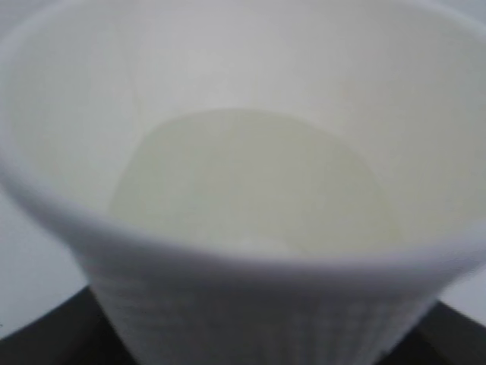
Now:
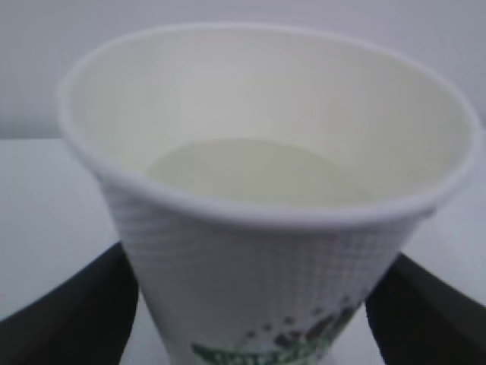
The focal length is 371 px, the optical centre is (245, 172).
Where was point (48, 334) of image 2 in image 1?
on the gripper
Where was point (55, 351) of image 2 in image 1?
on the gripper
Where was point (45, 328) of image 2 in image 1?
on the gripper
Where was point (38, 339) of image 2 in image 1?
on the gripper
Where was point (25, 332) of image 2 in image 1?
on the gripper
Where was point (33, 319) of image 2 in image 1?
on the gripper
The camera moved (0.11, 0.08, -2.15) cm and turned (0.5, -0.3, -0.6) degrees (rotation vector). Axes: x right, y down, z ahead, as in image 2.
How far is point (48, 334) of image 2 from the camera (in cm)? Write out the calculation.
Same point in image 1: it moves with the camera, so can't triangulate
Depth: about 6.7 cm
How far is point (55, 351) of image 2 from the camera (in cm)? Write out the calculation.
Same point in image 1: it moves with the camera, so can't triangulate
Depth: about 6.7 cm
